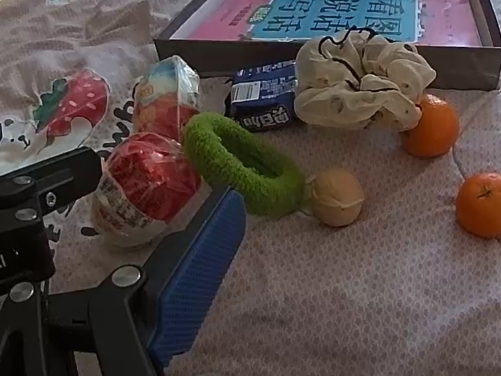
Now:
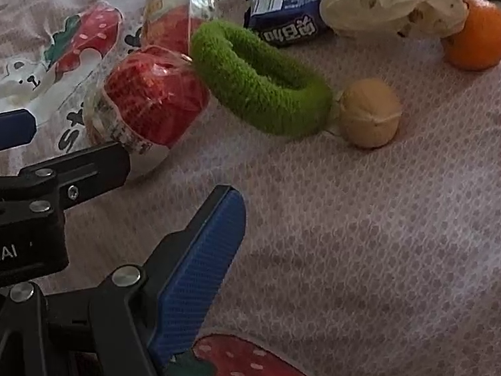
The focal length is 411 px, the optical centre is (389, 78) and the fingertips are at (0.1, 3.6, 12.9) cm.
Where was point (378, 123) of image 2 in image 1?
[344, 208]
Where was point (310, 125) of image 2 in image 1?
[287, 209]
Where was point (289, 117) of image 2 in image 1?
[270, 204]
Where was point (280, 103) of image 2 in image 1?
[263, 192]
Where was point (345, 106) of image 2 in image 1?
[316, 192]
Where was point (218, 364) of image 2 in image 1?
out of view
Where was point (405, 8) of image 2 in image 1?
[367, 112]
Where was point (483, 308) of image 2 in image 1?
[433, 357]
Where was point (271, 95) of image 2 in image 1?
[256, 185]
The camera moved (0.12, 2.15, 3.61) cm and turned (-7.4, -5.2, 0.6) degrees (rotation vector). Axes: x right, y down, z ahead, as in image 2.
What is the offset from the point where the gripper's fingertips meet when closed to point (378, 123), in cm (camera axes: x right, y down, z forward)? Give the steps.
Same point in image 1: (344, 208)
Lens distortion: too large to triangulate
Estimated depth: about 18.1 cm
Right of the camera = (x - centre x) * depth / focal length = (378 - 389) * 18.1 / 411 = -0.5 cm
Down from the camera = (y - centre y) * depth / focal length = (123 - 78) * 18.1 / 411 = 2.0 cm
Offset = (right, down, depth) - fingertips = (-0.5, 2.0, 18.1) - (0.1, 3.6, 12.9) = (-0.6, -1.6, 5.2) cm
Would the fingertips close on that exact spot? no
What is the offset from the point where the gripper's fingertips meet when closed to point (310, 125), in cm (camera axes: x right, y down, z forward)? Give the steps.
Same point in image 1: (287, 209)
Lens distortion: too large to triangulate
Estimated depth: about 19.0 cm
Right of the camera = (x - centre x) * depth / focal length = (310 - 389) * 19.0 / 411 = -3.7 cm
Down from the camera = (y - centre y) * depth / focal length = (125 - 78) * 19.0 / 411 = 2.2 cm
Offset = (right, down, depth) - fingertips = (-3.7, 2.2, 19.0) - (0.1, 3.6, 12.9) = (-3.8, -1.4, 6.1) cm
Would the fingertips close on that exact spot? no
